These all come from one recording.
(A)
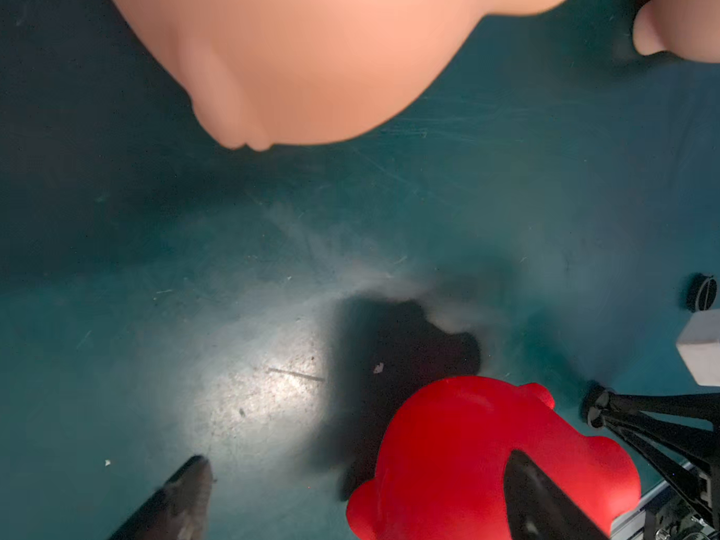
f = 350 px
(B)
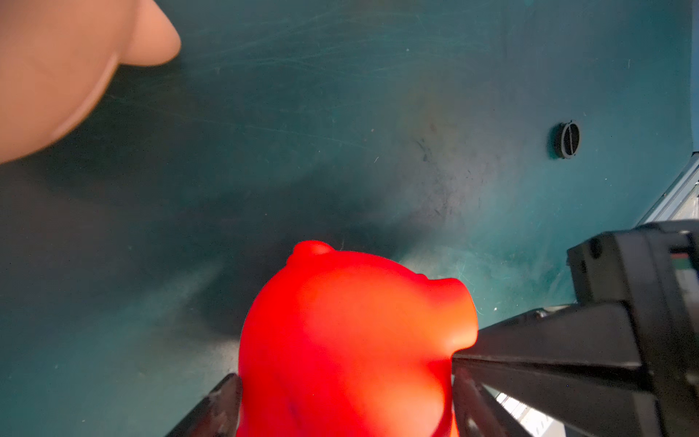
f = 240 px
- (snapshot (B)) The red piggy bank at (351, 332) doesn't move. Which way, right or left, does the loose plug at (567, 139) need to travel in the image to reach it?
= left
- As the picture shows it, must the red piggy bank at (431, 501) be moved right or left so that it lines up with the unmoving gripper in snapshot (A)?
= left
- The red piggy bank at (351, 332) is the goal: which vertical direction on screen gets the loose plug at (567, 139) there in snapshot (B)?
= down
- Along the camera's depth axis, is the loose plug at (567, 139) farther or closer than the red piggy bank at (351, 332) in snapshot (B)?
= farther
